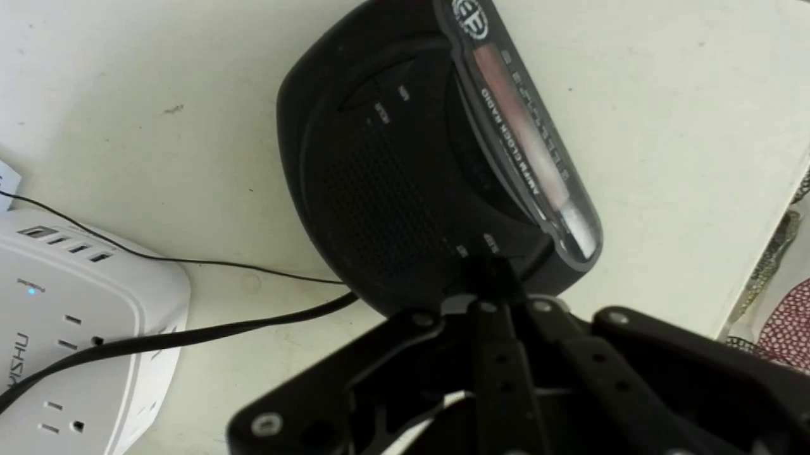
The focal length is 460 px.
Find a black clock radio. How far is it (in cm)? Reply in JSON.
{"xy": [434, 182], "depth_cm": 16.3}
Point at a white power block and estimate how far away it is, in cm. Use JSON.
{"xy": [88, 296], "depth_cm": 19.3}
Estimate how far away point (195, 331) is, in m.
0.202
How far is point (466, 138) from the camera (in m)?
0.158
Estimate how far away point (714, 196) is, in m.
0.211
